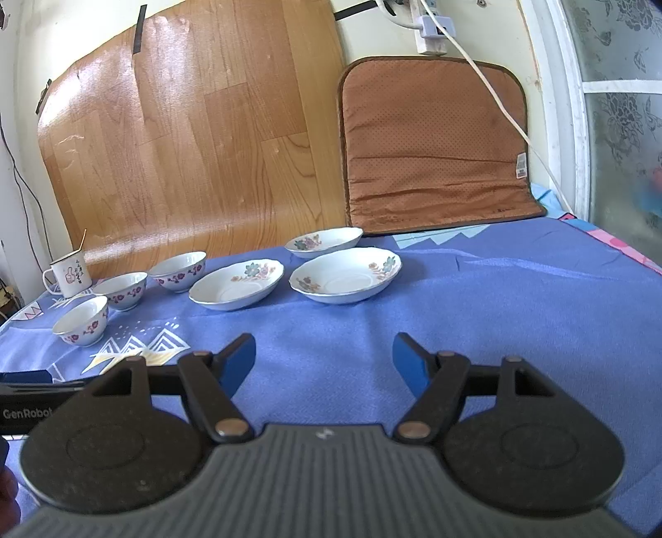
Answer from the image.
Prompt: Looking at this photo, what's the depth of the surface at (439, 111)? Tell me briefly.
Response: The depth is 47.1cm.

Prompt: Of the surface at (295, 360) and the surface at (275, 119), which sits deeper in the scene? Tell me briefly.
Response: The surface at (275, 119) is further.

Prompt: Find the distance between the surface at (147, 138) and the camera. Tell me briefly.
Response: I'd estimate 53.0cm.

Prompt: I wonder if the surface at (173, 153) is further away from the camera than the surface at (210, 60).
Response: yes

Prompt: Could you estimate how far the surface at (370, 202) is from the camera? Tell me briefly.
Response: Maybe 54.6cm.

